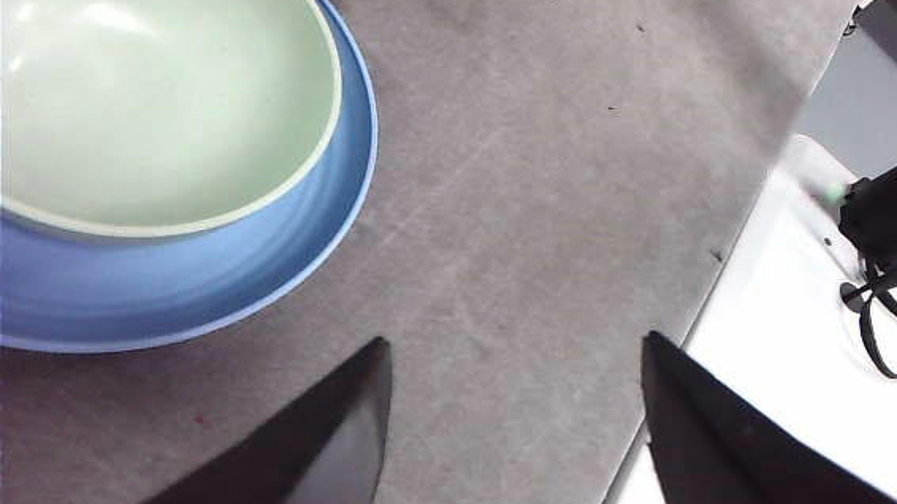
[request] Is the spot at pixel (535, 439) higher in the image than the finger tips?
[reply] No.
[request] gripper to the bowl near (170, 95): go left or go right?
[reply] It's left for the bowl near (170, 95).
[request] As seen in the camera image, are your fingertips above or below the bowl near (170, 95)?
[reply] In the camera image, the fingertips are below the bowl near (170, 95).
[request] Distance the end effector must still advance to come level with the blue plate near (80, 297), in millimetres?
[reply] The blue plate near (80, 297): 102 mm.
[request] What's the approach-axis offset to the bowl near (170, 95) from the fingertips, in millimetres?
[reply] About 179 mm.
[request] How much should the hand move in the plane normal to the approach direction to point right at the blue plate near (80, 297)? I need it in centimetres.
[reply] Shift 14.4 cm left and 4.6 cm down.
